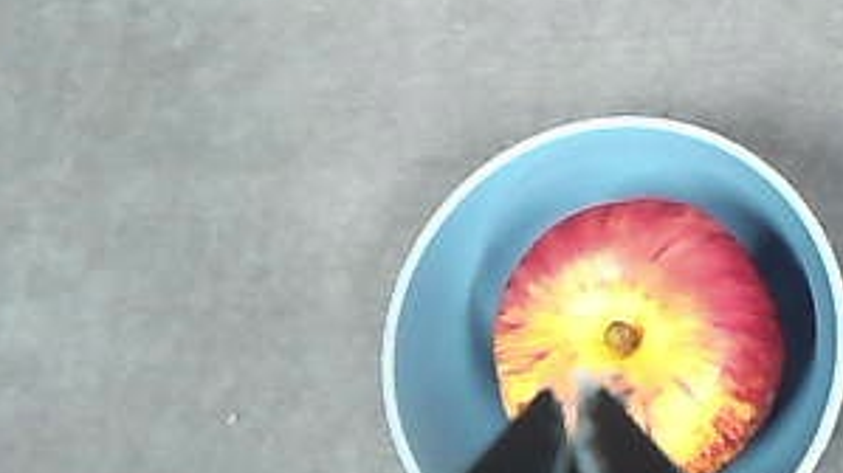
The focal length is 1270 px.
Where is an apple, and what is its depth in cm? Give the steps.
Location: (632, 299)
Edge pixels: (509, 278), (781, 370)
Size in the image = √((781 − 509)² + (370 − 278)²) = 287 px
Physical size ≈ 7.1 cm
Distance = focal length × physical size / size in the image = 1270 × 7.1 / 287 = 31.4 cm
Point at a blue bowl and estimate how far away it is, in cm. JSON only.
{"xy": [446, 412], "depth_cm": 33.9}
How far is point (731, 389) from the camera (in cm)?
30.2
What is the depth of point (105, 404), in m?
0.416
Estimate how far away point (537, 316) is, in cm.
31.5
